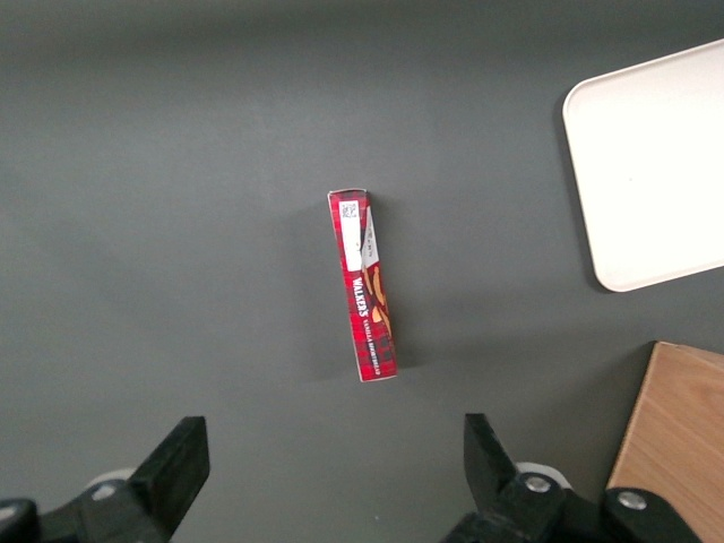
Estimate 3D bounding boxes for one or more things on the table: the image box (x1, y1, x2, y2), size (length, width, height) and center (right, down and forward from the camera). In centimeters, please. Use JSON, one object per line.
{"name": "red Walkers box", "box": [328, 189, 397, 382], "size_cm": [20.7, 4.2, 11.1], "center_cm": [0.4, 1.1, 51.4]}

